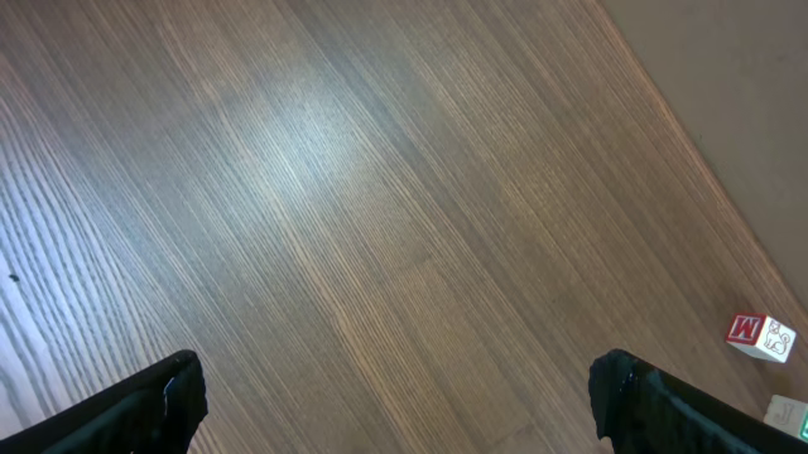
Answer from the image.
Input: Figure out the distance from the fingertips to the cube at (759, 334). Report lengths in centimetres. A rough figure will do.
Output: 40 cm
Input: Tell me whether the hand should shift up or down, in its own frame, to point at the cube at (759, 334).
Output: down
